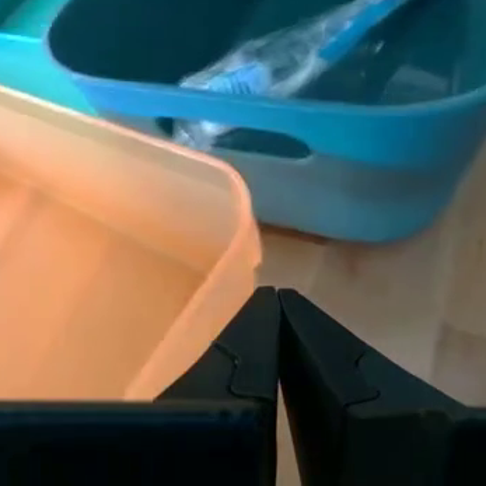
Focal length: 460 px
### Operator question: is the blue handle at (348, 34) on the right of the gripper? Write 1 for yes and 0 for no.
1

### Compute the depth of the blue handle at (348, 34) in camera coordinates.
I'd say 0.192 m.

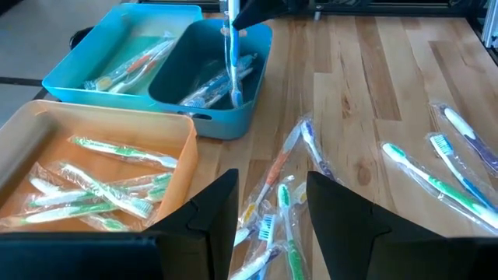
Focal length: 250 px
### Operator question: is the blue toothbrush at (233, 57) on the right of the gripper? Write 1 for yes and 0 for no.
0

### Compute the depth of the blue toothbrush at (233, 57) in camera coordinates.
I'd say 0.329 m.

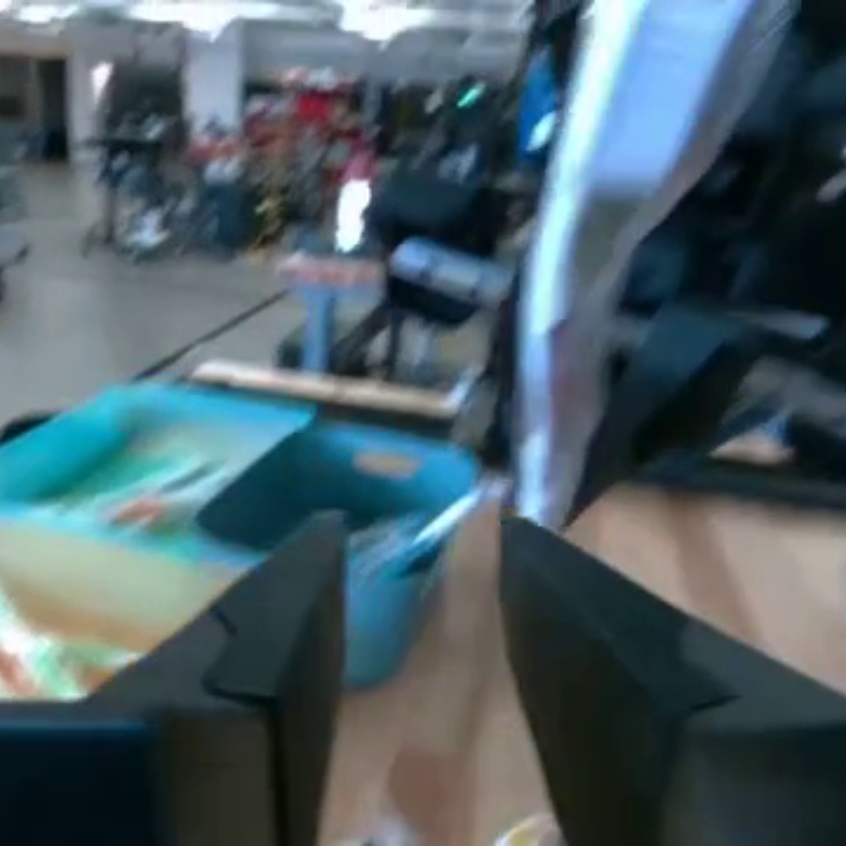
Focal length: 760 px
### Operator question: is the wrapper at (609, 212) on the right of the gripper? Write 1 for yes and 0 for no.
1

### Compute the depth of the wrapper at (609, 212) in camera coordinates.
I'd say 0.118 m.

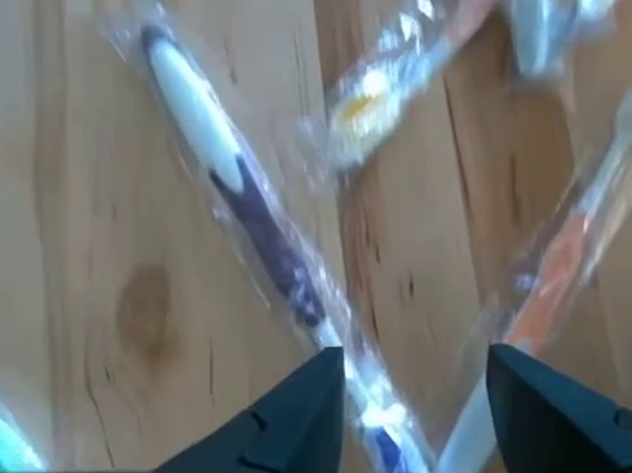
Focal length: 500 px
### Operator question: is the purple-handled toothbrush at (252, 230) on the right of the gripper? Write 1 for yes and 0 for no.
0

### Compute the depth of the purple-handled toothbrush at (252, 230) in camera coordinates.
I'd say 0.162 m.

